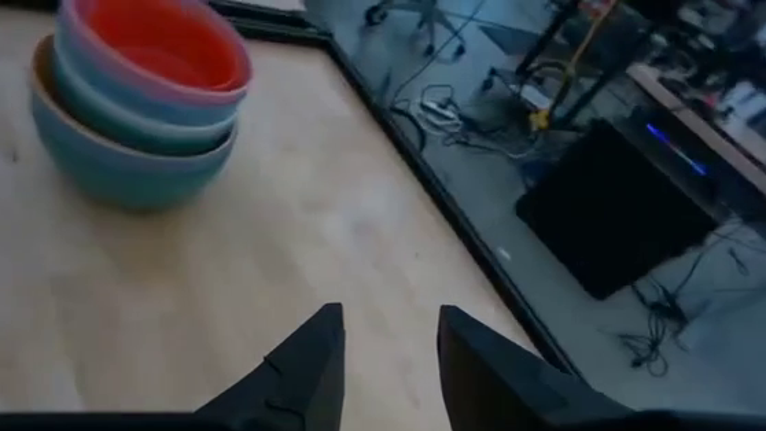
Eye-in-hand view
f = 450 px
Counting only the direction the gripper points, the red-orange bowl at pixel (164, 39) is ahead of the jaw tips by 35.2 centimetres.
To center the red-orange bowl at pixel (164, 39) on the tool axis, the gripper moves 17.6 centimetres left and 9.2 centimetres up.
